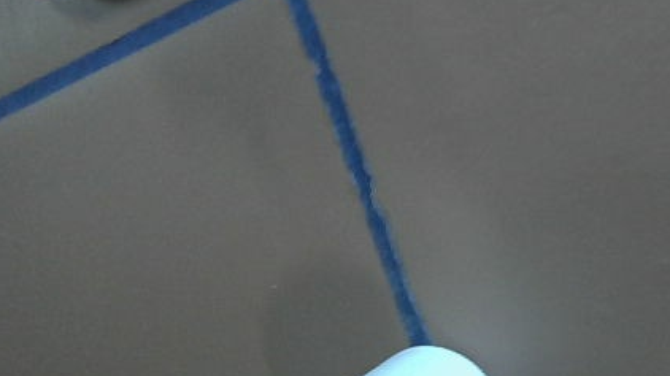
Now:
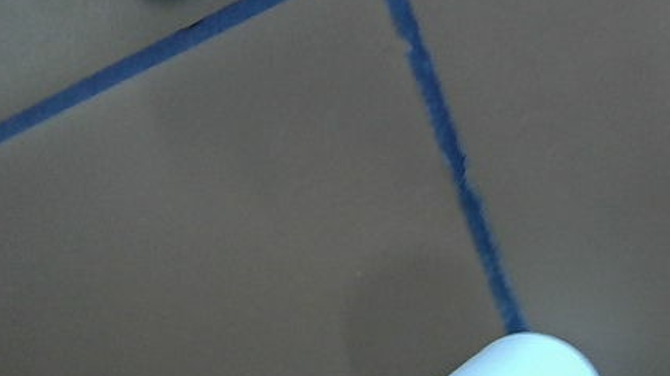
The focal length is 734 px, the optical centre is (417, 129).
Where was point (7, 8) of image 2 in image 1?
out of view
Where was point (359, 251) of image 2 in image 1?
[275, 264]
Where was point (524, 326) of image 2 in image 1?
[427, 339]
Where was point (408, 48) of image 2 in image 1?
[317, 71]
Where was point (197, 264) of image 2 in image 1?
[125, 272]
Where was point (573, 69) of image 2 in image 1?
[472, 94]
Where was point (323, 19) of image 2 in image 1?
[236, 39]
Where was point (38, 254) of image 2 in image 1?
out of view
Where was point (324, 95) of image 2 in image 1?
[239, 114]
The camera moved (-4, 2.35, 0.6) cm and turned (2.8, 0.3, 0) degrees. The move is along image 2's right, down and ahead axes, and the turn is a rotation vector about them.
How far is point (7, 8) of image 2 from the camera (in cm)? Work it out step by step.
In image 1: out of view, so can't triangulate
Depth by eye ≈ 36.9 cm
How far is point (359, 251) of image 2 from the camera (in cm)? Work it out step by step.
In image 1: (275, 264)
Lens distortion: small
With the camera's turn undone = (275, 264) rotated by (-2.8, -0.3, 0) degrees = (270, 302)
Parallax in x = 270 − 359 = -89 px
Pixels from centre = 270 − 417 = -147 px
Depth = (focal length × move right − pixels from centre × move ahead) ÷ parallax = (734 × (-4) − (-147) × 0.6) ÷ (-89) = (-2936 − (-88.2)) ÷ (-89) = -2847.8 ÷ (-89) = 32.0 cm
